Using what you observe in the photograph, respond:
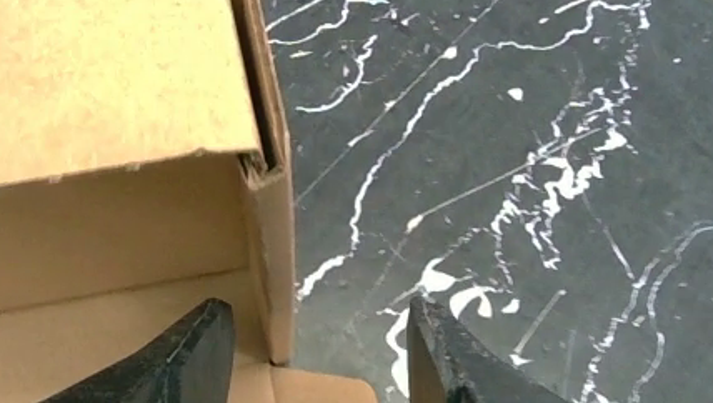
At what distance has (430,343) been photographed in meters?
0.122

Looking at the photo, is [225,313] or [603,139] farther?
[603,139]

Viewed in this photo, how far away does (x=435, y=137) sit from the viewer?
24.0 centimetres

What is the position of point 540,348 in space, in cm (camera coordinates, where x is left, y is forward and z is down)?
(-5.5, 21.6, 4.4)

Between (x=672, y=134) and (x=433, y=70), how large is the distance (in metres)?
0.085

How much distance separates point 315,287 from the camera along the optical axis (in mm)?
216

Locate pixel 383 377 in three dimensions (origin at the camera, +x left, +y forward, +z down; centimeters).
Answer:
(-0.8, 20.8, 5.1)

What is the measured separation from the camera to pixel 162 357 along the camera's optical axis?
106 mm

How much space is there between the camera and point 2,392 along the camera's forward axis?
195mm

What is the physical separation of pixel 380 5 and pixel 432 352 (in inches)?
6.65

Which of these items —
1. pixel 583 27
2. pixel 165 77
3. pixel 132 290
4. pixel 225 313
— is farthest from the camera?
pixel 583 27

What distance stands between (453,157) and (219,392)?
12.4cm

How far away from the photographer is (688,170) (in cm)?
24.5

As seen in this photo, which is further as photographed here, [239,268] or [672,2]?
[672,2]

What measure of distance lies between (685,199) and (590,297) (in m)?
0.051

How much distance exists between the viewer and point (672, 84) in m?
0.258

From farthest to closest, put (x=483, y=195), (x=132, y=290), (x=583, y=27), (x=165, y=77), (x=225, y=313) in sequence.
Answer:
(x=583, y=27) → (x=483, y=195) → (x=132, y=290) → (x=225, y=313) → (x=165, y=77)

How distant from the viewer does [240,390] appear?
20.2 centimetres

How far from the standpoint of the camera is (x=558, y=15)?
0.265 m

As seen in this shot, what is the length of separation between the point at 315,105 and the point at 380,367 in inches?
3.47

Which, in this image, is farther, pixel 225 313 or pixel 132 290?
pixel 132 290

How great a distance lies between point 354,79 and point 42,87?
6.48 inches

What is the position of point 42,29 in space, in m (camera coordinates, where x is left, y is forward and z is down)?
(0.039, 0.091, -0.022)
